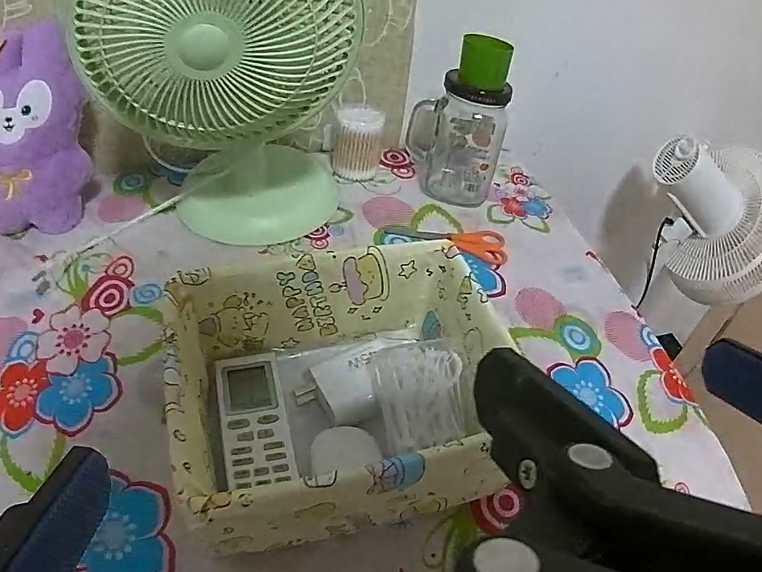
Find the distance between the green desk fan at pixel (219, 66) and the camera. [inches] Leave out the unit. 12
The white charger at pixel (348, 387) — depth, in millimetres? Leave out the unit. 328
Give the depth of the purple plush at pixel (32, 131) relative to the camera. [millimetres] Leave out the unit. 417
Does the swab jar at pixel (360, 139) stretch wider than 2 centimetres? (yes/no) Yes
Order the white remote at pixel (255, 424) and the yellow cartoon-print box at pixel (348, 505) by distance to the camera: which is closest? yellow cartoon-print box
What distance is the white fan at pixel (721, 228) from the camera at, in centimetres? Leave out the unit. 58
